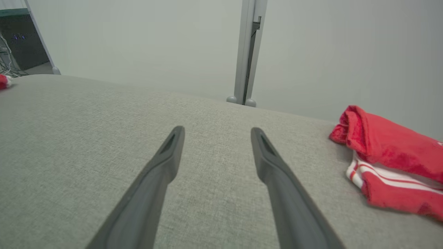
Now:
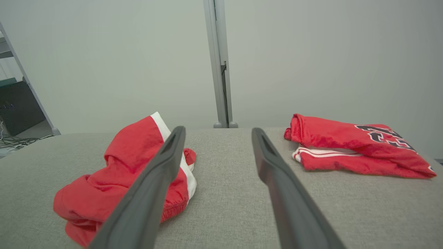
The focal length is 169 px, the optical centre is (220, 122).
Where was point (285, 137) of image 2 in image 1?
[332, 138]
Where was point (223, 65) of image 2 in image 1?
[256, 23]
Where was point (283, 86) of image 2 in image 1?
[327, 67]
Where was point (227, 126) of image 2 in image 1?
[243, 102]
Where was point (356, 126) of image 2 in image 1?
[441, 145]
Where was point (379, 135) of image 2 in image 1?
out of view
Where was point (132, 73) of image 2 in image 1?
[141, 15]
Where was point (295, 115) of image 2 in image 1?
[351, 108]
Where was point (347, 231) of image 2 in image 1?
out of view
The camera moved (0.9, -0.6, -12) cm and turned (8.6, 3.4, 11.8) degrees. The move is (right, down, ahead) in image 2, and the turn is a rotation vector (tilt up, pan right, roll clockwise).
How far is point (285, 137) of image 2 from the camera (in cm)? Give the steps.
In image 1: (332, 138)
Lens distortion: small
Corrected for the turn = (332, 138) rotated by (-8.6, -3.4, -11.8) degrees = (323, 141)
Shift in x = 323 - 285 = 38 px
Pixels from centre = 323 - 220 = 103 px
Depth = (focal length × move right - pixels from centre × move ahead) / shift = (169 × 0.9 - 103 × (-12)) / 38 = (152.1 - (-1236)) / 38 = 1388.1 / 38 = 36.5 cm
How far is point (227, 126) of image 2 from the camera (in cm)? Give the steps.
In image 1: (243, 102)
Lens distortion: small
Corrected for the turn = (243, 102) rotated by (-8.6, -3.4, -11.8) degrees = (231, 124)
Shift in x = 231 - 227 = 4 px, too small to triangulate
Depth ≈ 76.4 cm
